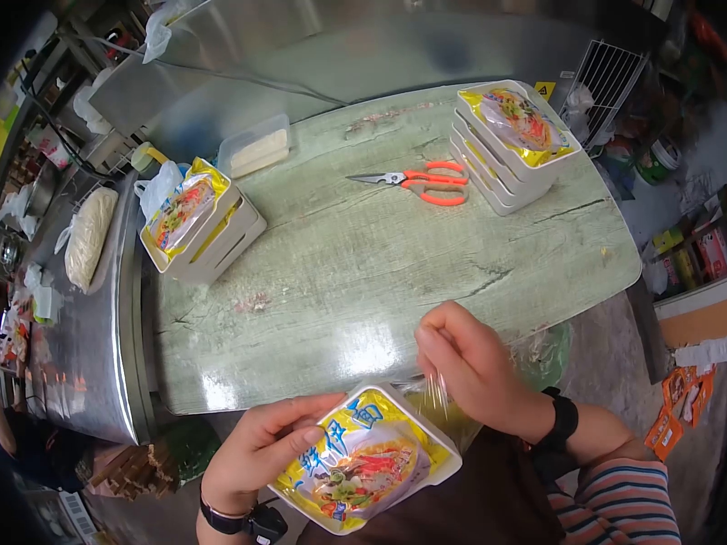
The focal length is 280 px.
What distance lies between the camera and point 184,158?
509 mm

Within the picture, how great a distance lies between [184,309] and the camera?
45.9cm

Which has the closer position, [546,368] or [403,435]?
[403,435]

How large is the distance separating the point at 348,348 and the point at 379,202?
0.236 metres

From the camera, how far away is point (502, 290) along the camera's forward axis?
1.238 ft

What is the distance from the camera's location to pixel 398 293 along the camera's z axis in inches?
15.83

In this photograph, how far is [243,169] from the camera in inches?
20.65

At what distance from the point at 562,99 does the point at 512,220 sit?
2.005ft

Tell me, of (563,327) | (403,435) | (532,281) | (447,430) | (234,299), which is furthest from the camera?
(563,327)

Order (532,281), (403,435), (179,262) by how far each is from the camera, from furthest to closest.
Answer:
(532,281), (179,262), (403,435)

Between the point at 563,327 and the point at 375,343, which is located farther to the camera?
the point at 563,327

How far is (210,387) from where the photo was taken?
405 mm

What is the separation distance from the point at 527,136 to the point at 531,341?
58.0 centimetres

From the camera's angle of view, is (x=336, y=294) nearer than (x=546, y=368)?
Yes

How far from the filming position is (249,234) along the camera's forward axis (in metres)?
0.452

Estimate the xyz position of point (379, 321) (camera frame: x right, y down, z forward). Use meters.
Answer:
(0.022, 0.070, 0.394)

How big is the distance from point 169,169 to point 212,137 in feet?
0.539

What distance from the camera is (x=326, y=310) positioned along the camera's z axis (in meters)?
0.413

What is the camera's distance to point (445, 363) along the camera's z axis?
8.15 inches

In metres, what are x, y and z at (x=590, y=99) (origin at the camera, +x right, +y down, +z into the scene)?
(0.706, -0.558, 0.536)

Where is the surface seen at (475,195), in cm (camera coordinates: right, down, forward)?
(18.4, -12.8, 42.5)

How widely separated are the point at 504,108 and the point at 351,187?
0.281 metres

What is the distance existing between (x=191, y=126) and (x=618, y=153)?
7.227 feet
